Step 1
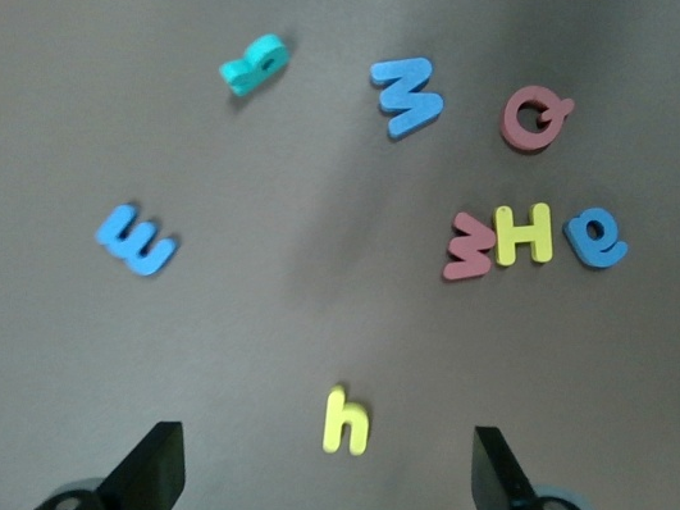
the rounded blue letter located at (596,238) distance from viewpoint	27 cm.
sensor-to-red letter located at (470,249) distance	26 cm.
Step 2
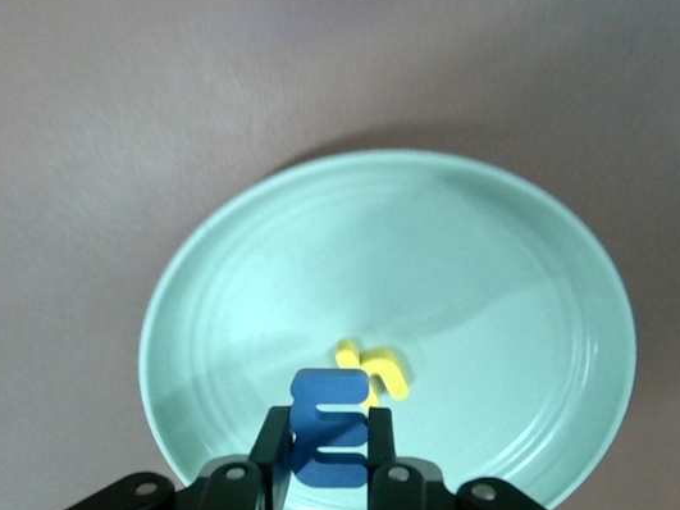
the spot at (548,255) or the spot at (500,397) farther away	The spot at (500,397).
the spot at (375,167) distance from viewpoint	17 cm.
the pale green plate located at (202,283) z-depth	20 cm.
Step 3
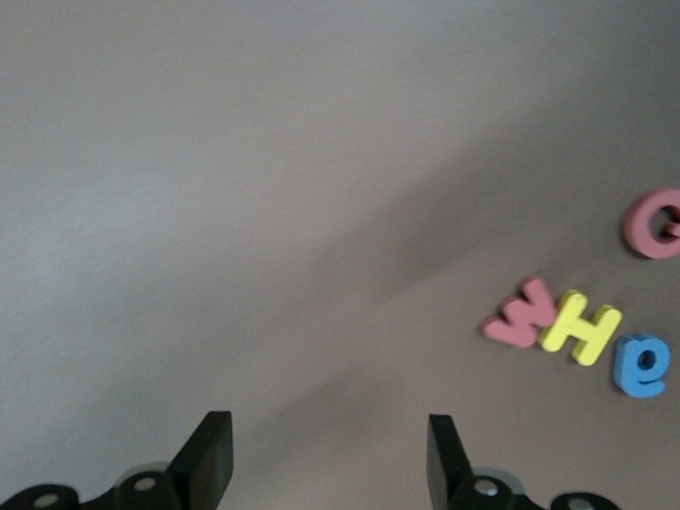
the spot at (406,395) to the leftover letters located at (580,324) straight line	9 cm.
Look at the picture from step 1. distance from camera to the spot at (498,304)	27 cm.
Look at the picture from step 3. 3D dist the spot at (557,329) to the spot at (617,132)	10 cm.
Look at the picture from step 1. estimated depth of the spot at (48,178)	27 cm.
